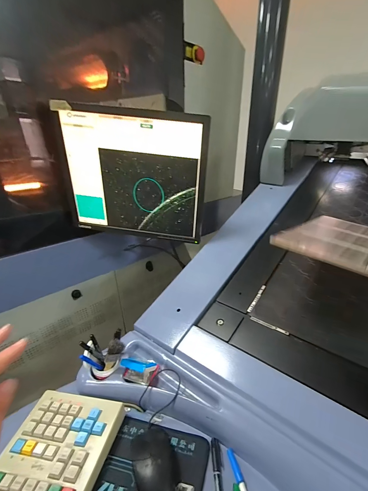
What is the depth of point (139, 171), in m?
0.623
